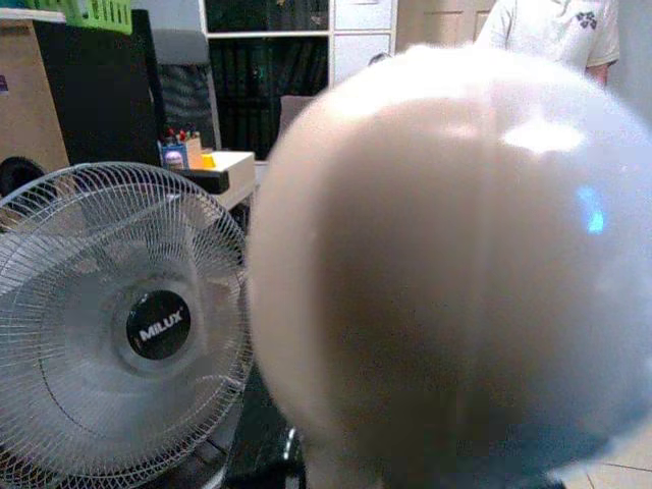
Q: how far away is the spot at pixel [419, 302] from the camera in this shot
Use a full sentence.
A: In camera coordinates, the spot at pixel [419, 302] has a depth of 0.098 meters.
Q: The spot at pixel [85, 412] vs the spot at pixel [564, 133]: is the first one farther from the camera? Write 1 for yes and 0 for no.
A: 1
Q: What margin of depth does the spot at pixel [125, 401] have over the spot at pixel [316, 253]? Use a full sentence.
A: The depth gap between the spot at pixel [316, 253] and the farther spot at pixel [125, 401] is 0.452 meters.
Q: What distance is there between the spot at pixel [125, 401] and the spot at pixel [419, 302]? Use a full sentence.
A: A string stretched from the spot at pixel [125, 401] to the spot at pixel [419, 302] would measure 0.585 meters.
Q: Depth of the spot at pixel [39, 280] from the viewer? Use a full sentence.
A: Relative to the camera, the spot at pixel [39, 280] sits at a depth of 0.515 meters.
Q: How far into the scene is the spot at pixel [152, 219], counting from the camera? Use a full sentence.
A: From the lens, the spot at pixel [152, 219] is about 0.639 meters away.
Q: Measure the straight-line distance from the spot at pixel [152, 219] to the spot at pixel [85, 412]. Use a full sentence.
A: From the spot at pixel [152, 219] to the spot at pixel [85, 412] it is 0.279 meters.
